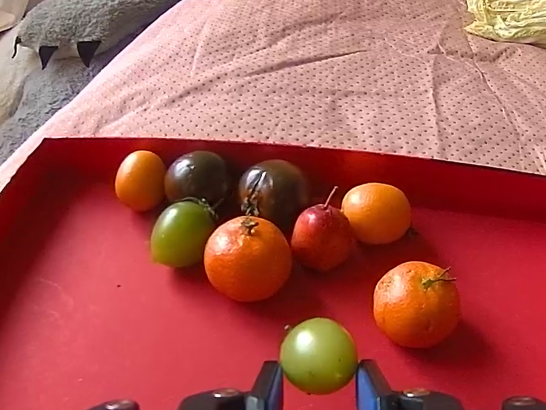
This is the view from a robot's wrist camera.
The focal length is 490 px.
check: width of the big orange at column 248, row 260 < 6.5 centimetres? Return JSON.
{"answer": true}
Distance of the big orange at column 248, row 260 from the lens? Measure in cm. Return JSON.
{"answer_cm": 21}
